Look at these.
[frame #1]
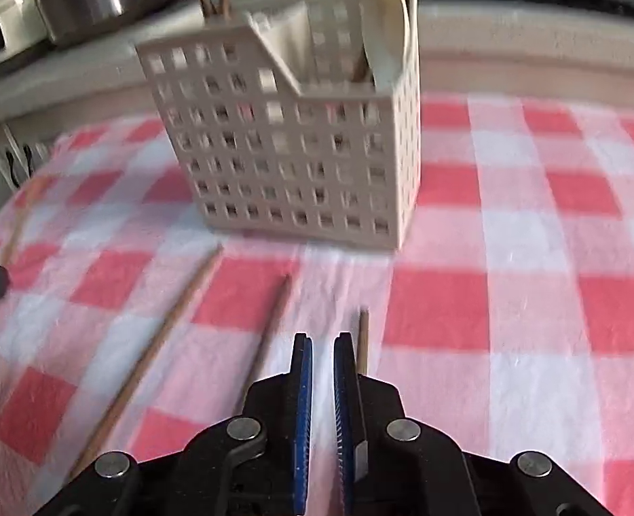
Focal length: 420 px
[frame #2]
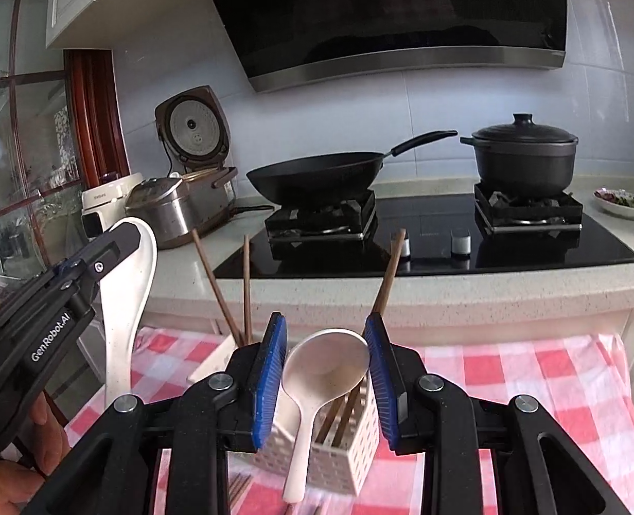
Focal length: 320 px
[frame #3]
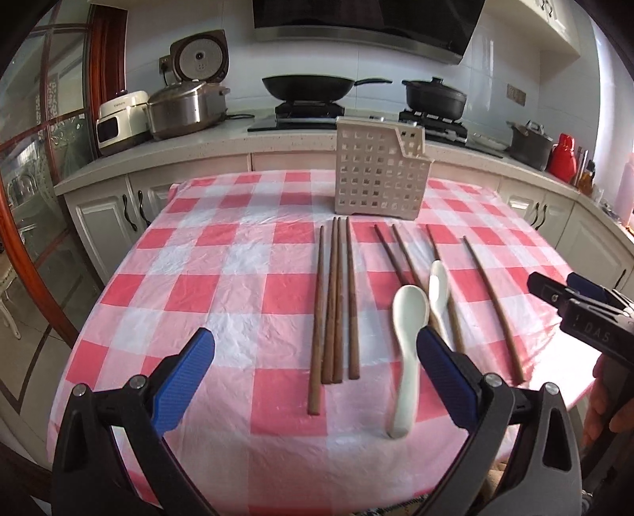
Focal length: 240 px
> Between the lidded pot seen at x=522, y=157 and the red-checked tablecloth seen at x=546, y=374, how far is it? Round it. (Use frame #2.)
37 cm
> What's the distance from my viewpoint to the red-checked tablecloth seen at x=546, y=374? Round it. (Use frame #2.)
33 cm
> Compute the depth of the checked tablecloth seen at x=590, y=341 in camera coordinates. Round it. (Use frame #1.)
19 cm
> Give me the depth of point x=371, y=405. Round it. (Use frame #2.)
26 cm
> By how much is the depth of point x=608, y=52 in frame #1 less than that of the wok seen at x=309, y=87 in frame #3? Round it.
29 cm
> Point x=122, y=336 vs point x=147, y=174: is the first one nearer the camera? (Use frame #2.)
yes
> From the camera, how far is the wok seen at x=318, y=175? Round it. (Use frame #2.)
57 cm
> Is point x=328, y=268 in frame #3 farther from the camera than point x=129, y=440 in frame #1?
yes
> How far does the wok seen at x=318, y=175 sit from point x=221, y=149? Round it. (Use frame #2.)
54 cm
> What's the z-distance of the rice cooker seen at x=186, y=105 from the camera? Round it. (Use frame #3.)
59 cm
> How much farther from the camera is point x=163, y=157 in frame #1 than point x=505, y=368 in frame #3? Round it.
24 cm
